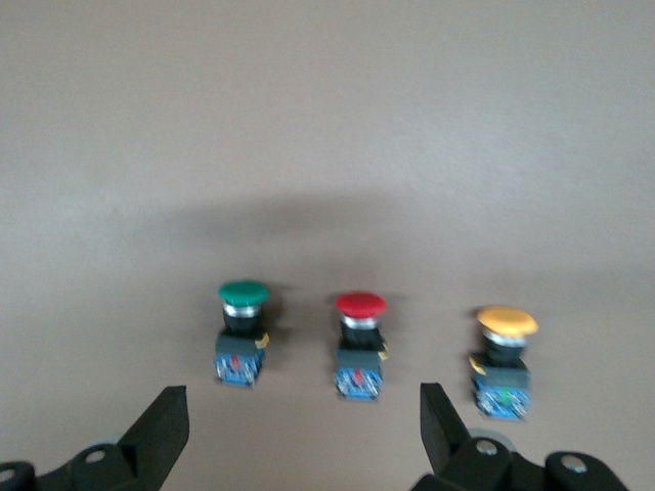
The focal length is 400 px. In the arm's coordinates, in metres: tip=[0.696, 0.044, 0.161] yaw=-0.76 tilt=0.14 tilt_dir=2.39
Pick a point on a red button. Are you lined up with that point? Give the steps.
Red button: pixel (360, 306)
Spot straight below the gripper: (339, 304)
Offset right in the picture ≈ 0.017 m
Offset up in the picture ≈ 0.000 m
Picture right, in the arm's axes = (cos(yaw), sin(yaw)) = (cos(-0.76), sin(-0.76)) = (0.725, -0.689)
Picture up, in the arm's axes = (-sin(yaw), cos(yaw)) = (0.689, 0.725)
Move = offset right * picture right + offset up * picture up = 0.017 * (0.725, -0.689) + 0.000 * (0.689, 0.725) = (0.012, -0.012) m
Goal = tip + move = (0.696, 0.044) + (0.012, -0.012) = (0.708, 0.032) m
Distance to move = sqrt(0.012^2 + (-0.012)^2) = 0.017 m
Lined up (within 0.02 m)? 0.017 < 0.02, so yes
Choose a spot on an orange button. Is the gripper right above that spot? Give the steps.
Orange button: pixel (506, 322)
Spot straight below the gripper: (339, 304)
Offset right in the picture ≈ 0.123 m
Offset up in the picture ≈ -0.013 m
Picture right, in the arm's axes = (cos(yaw), sin(yaw)) = (cos(-0.76), sin(-0.76)) = (0.725, -0.689)
Picture up, in the arm's axes = (-sin(yaw), cos(yaw)) = (0.689, 0.725)
Move = offset right * picture right + offset up * picture up = 0.123 * (0.725, -0.689) + (-0.013) * (0.689, 0.725) = (0.080, -0.094) m
Goal = tip + move = (0.696, 0.044) + (0.080, -0.094) = (0.776, -0.050) m
Distance to move = sqrt(0.080^2 + (-0.094)^2) = 0.123 m
Lined up (within 0.02 m)? 0.123 >= 0.02, so no
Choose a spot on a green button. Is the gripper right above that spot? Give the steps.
Green button: pixel (244, 294)
Spot straight below the gripper: (339, 304)
Offset right in the picture ≈ -0.073 m
Offset up in the picture ≈ 0.008 m
Picture right, in the arm's axes = (cos(yaw), sin(yaw)) = (cos(-0.76), sin(-0.76)) = (0.725, -0.689)
Picture up, in the arm's axes = (-sin(yaw), cos(yaw)) = (0.689, 0.725)
Move = offset right * picture right + offset up * picture up = -0.073 * (0.725, -0.689) + 0.008 * (0.689, 0.725) = (-0.047, 0.056) m
Goal = tip + move = (0.696, 0.044) + (-0.047, 0.056) = (0.649, 0.100) m
Distance to move = sqrt((-0.047)^2 + 0.056^2) = 0.073 m
Lined up (within 0.02 m)? 0.073 >= 0.02, so no
